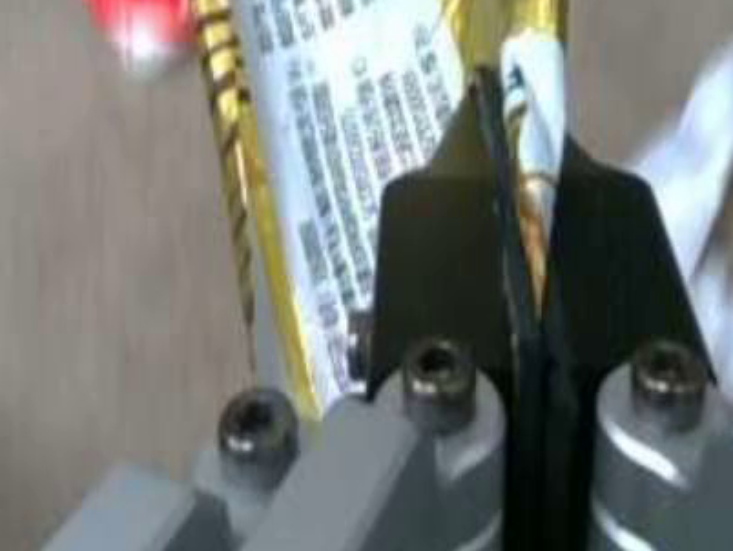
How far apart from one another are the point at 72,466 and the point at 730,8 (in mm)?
355

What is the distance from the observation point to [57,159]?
48.3 cm

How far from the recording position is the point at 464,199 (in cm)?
12.1

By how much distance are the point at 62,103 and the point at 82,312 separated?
0.391 ft

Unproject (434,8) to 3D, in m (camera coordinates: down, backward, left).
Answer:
(-0.034, -0.146, -0.012)

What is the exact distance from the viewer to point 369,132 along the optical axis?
15.1cm

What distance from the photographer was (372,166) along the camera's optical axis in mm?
150

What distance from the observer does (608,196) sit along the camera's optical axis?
0.120 meters

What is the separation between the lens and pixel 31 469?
395 millimetres

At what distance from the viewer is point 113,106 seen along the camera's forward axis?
495 mm

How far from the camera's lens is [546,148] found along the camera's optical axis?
118mm

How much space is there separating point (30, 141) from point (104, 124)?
4.3cm

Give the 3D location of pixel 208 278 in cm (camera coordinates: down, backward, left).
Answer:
(0.0, -42.5, 7.3)

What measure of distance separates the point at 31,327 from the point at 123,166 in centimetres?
7.8

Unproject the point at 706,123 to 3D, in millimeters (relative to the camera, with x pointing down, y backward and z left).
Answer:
(-51, -382, -151)

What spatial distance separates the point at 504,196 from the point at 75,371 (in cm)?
33.2

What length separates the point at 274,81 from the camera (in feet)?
0.514
